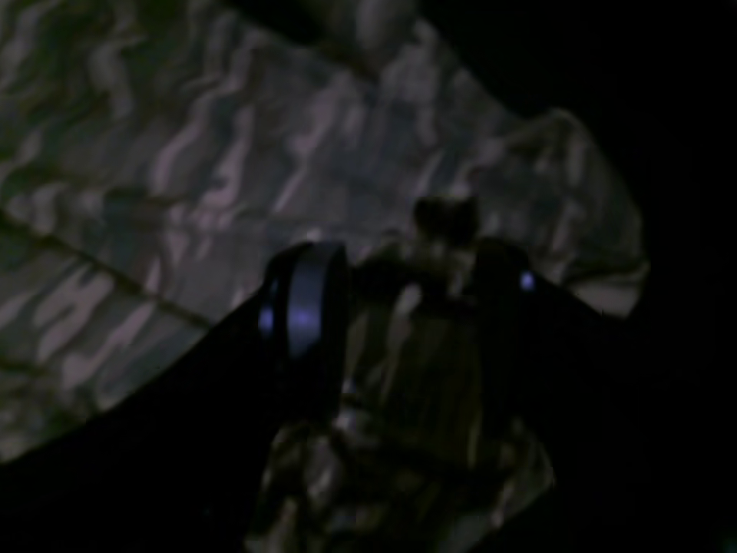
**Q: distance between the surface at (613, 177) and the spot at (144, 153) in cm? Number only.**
30.7

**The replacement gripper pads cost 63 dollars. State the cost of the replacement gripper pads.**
63 dollars

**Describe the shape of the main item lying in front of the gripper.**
It has an irregular, crumpled shape with folds and uneven edges.

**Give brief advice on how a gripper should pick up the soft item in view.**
Pinch a raised fold gently

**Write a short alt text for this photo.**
Dark gripper over crumpled patterned fabric

